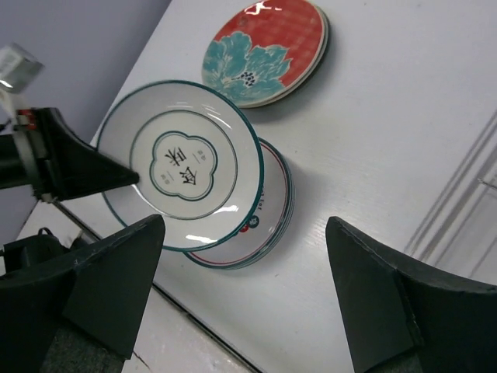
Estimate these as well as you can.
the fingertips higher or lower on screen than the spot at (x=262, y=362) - higher
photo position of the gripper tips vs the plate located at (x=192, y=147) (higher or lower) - lower
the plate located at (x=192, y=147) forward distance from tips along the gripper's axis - 17.6 cm
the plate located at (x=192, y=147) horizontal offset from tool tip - 6.8 cm to the left
